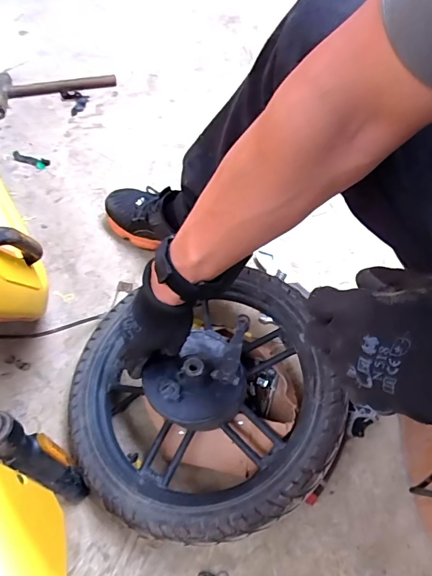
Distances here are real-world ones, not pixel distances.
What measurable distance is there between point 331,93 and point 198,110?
0.832 m

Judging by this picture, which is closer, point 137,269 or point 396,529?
point 396,529

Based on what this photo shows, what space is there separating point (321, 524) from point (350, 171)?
466 millimetres

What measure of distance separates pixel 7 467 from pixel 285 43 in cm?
48.1

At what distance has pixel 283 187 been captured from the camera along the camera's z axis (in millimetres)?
299

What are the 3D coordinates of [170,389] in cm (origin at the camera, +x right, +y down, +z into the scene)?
(-5.5, 12.8, 49.4)

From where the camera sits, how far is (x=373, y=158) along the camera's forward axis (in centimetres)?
28.2

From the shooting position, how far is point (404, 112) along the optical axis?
247 millimetres

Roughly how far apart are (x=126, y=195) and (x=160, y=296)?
419 millimetres

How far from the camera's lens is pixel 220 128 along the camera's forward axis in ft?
1.656

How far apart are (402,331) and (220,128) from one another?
0.374 metres

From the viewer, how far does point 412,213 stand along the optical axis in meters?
0.343

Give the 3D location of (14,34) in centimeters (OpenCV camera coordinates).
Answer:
(-54.2, -68.1, 120.4)

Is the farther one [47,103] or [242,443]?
[47,103]

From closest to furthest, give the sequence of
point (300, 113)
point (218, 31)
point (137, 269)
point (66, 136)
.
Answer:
point (300, 113), point (137, 269), point (66, 136), point (218, 31)

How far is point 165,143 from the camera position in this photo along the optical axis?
0.936 meters

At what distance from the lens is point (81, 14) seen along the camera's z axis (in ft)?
4.259

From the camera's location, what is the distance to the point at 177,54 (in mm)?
1128

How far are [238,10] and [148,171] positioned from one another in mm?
650

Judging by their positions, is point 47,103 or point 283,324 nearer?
point 283,324

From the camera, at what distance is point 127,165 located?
0.907 meters

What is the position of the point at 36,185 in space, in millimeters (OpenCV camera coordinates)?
(-373, -211, 896)

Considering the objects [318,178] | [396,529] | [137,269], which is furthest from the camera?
[137,269]
